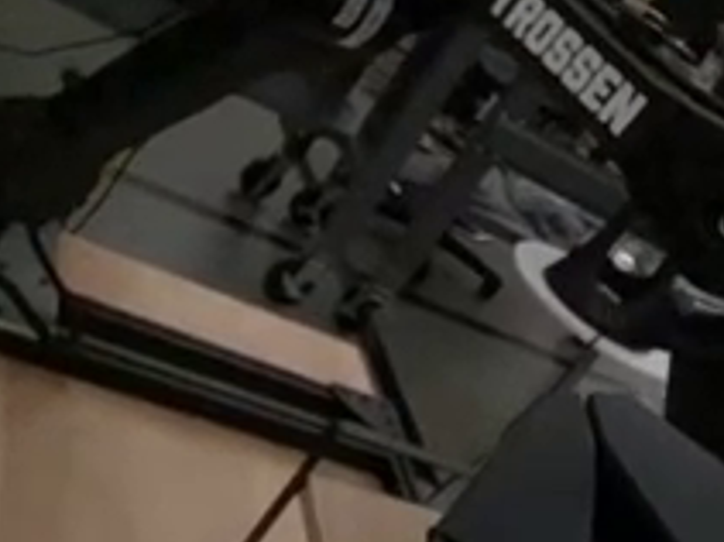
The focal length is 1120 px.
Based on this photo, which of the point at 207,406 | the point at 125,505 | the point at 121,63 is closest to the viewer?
the point at 121,63

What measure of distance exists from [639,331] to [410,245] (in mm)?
2534

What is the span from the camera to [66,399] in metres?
0.78

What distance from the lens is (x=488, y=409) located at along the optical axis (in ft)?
9.95

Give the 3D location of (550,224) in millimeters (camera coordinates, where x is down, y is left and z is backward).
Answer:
(-123, -507, -2925)

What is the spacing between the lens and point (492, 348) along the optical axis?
11.105 feet

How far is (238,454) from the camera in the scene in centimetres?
83.4

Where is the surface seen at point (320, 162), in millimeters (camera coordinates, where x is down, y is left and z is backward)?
(-332, 115, -3438)

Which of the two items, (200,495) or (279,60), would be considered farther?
(200,495)

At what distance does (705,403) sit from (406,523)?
227 mm

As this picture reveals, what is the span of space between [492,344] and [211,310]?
8.220 feet

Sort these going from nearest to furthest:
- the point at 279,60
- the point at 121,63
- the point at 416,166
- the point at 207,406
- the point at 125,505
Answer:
the point at 279,60, the point at 121,63, the point at 125,505, the point at 207,406, the point at 416,166

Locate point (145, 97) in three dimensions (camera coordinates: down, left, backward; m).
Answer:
(-0.097, 0.118, -0.634)

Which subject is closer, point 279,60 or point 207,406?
point 279,60

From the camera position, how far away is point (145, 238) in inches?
109.69

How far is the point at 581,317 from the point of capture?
76.89 inches

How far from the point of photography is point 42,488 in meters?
0.69

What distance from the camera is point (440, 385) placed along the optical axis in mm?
2982

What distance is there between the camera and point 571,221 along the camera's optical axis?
9.559 feet

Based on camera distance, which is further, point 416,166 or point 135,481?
point 416,166

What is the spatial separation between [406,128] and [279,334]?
1.89m

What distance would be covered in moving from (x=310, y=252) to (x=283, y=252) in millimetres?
184

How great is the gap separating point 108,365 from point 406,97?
2103 millimetres
